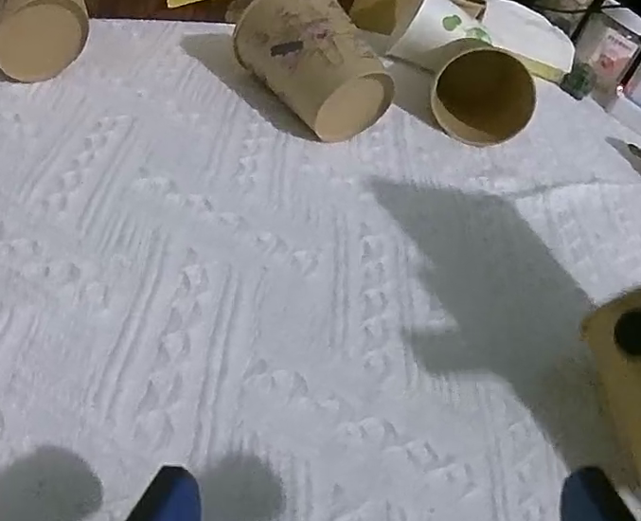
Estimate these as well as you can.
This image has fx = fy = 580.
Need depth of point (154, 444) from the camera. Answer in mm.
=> Point (154, 444) has a depth from the camera of 166 mm.
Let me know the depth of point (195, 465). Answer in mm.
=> Relative to the camera, point (195, 465) sits at a depth of 166 mm.
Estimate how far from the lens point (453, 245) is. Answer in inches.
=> The camera sees point (453, 245) at a depth of 12 in.
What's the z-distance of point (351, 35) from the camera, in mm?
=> Point (351, 35) appears at a camera distance of 312 mm.
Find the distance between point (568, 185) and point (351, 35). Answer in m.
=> A straight line from point (568, 185) to point (351, 35) would be 0.20 m long.
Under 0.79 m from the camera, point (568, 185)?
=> Yes
